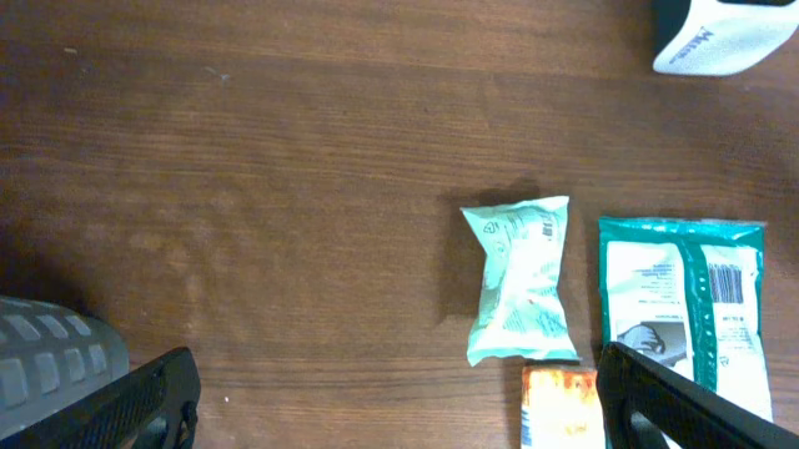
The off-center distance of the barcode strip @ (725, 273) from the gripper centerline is 26.3 cm right.
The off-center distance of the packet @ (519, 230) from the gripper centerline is 8.7 cm right.
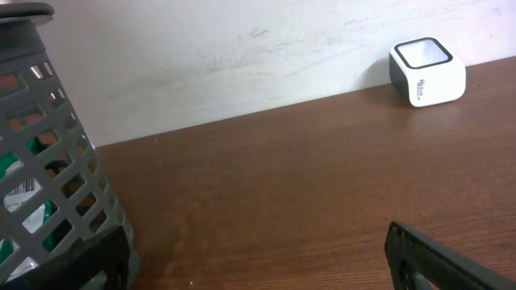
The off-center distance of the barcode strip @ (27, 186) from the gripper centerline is 17.6 cm left.
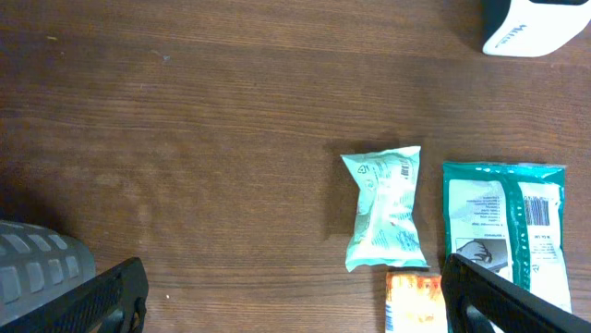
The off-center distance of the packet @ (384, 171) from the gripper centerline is 8.7 cm right.
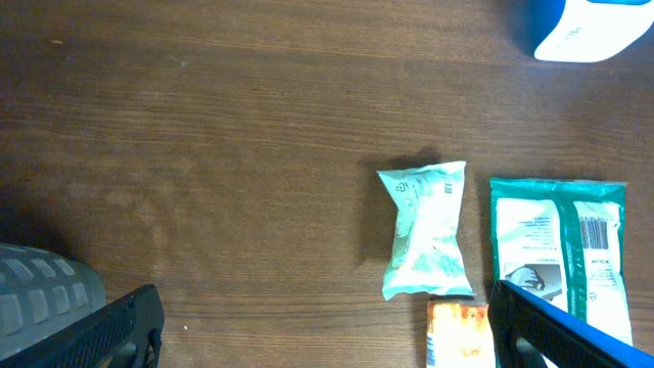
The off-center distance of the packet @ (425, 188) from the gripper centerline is 8.7 cm right.
